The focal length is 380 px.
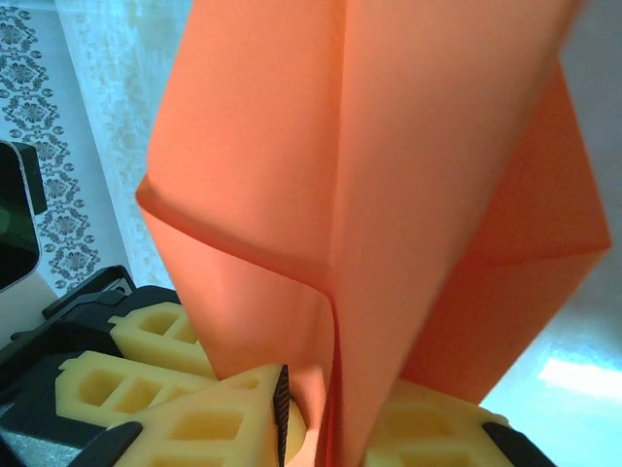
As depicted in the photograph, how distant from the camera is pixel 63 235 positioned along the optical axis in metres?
0.603

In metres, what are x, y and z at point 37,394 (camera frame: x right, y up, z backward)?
(-0.068, -0.039, -0.094)

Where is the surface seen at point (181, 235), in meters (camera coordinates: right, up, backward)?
(-0.032, 0.000, -0.093)

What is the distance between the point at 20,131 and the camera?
1.897 feet

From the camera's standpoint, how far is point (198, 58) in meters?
0.081

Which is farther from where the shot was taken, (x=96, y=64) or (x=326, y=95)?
(x=96, y=64)

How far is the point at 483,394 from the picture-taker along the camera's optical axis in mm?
95

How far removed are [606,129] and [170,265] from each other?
0.103 meters

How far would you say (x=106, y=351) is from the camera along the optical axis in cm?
12.0

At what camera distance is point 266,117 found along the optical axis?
0.079 meters

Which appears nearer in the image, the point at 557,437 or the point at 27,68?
the point at 557,437

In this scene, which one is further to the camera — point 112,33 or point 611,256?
point 112,33

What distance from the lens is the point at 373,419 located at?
65mm

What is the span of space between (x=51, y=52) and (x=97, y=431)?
719 mm

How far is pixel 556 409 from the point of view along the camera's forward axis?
100mm

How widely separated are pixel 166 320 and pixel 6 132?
0.634m

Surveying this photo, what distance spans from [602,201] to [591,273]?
0.017 metres

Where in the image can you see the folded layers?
(389,175)
